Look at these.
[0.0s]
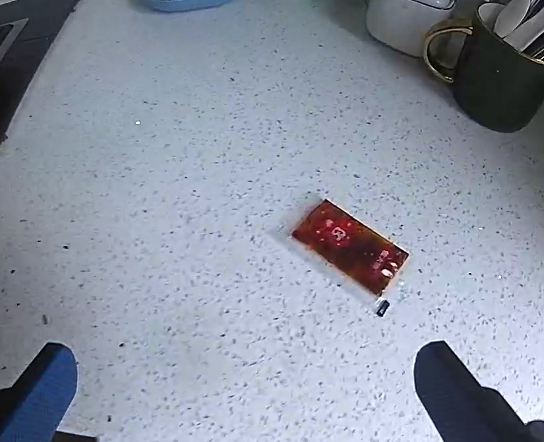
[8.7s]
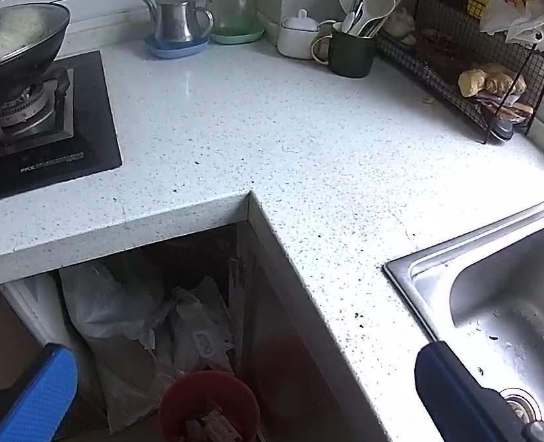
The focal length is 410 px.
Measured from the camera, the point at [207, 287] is 84.1 centimeters away.
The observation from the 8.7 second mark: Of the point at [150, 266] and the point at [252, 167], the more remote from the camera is the point at [150, 266].
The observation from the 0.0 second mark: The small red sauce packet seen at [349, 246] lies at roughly 24.4 centimeters from the camera.
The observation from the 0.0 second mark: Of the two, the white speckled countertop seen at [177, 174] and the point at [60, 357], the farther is the white speckled countertop seen at [177, 174].
